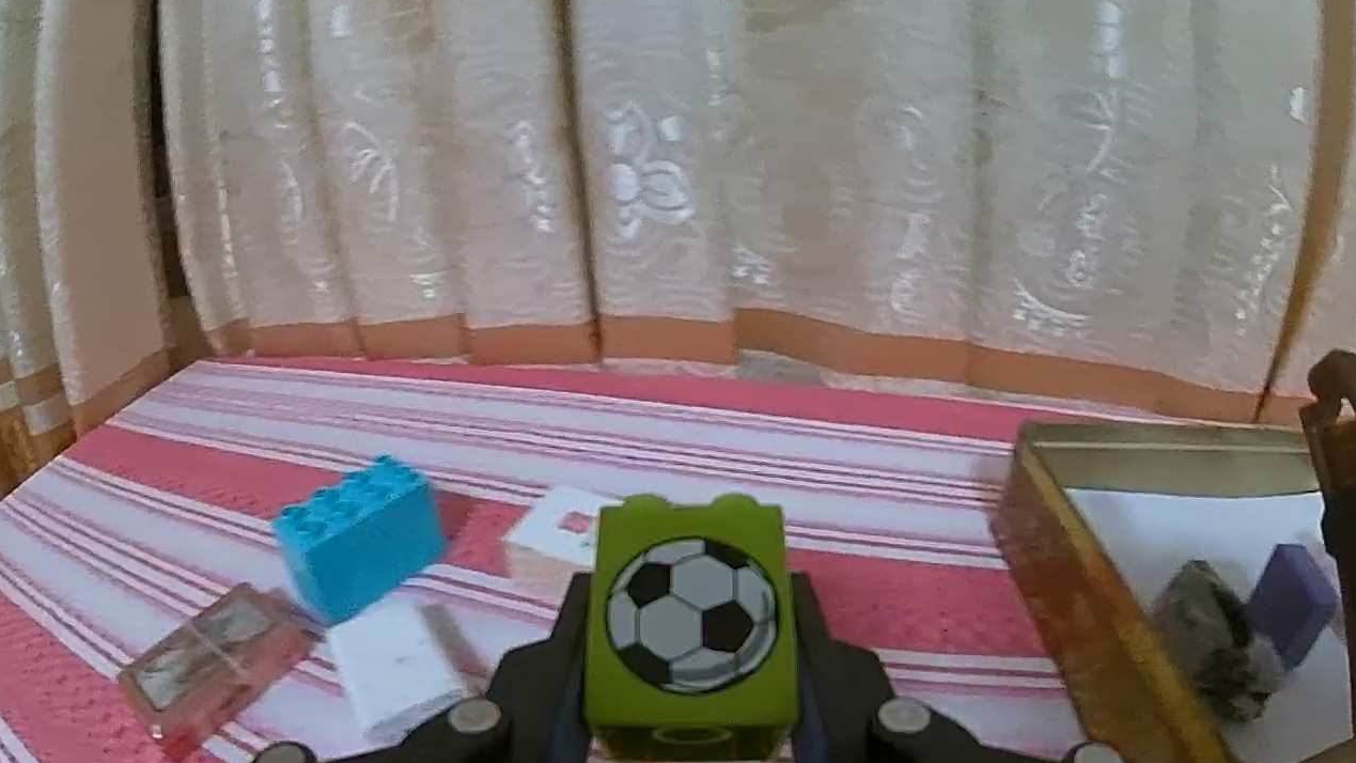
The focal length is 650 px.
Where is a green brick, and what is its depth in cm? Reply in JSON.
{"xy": [682, 684], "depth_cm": 8.9}
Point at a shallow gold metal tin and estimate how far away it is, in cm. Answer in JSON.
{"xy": [1133, 698], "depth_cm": 15.1}
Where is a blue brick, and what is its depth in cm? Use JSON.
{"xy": [361, 534], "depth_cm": 22.4}
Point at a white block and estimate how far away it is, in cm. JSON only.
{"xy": [396, 669], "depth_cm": 17.9}
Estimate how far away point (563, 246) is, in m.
0.395
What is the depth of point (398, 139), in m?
0.379
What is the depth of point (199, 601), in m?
0.221
